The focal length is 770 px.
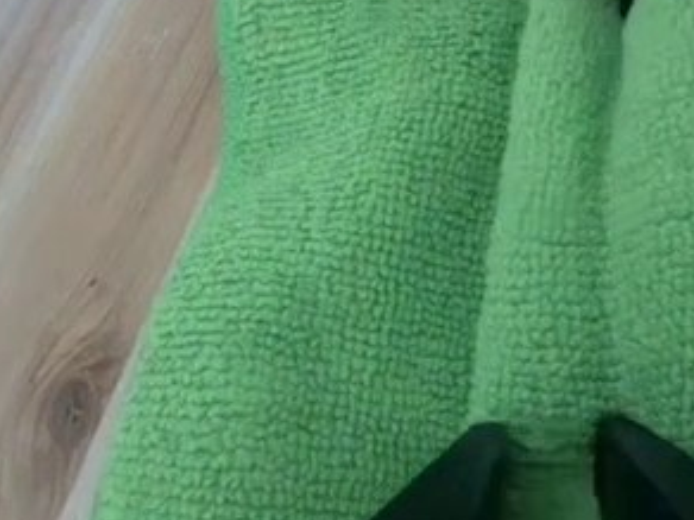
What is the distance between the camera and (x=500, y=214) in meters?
0.131

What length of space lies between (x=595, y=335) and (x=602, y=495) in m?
0.025

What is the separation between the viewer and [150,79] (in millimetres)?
183

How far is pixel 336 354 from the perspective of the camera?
0.132 metres

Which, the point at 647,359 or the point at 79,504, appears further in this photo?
the point at 79,504

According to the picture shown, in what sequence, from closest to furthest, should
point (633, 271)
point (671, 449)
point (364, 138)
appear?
point (671, 449)
point (633, 271)
point (364, 138)

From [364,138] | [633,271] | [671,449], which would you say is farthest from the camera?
[364,138]

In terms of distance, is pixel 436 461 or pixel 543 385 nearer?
pixel 436 461

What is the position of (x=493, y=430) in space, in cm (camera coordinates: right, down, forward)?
(2.0, 2.3, 10.0)

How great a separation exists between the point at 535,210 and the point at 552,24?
0.036m

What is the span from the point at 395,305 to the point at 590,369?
3.7cm

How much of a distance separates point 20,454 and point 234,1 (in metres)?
0.100

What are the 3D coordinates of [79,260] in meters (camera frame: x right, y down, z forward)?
(-0.055, 0.000, 0.173)

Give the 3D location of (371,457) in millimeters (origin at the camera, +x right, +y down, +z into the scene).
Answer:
(4, 32, 126)

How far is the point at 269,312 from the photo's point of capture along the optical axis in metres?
0.135

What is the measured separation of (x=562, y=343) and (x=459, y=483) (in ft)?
0.133

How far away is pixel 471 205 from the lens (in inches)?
5.45

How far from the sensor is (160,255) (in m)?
0.166

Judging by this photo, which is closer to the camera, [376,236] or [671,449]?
[671,449]

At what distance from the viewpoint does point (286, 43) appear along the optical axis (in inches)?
6.30

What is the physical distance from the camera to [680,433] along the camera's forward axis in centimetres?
10.1

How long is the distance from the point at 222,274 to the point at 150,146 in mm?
49

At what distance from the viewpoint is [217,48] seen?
17.9 centimetres
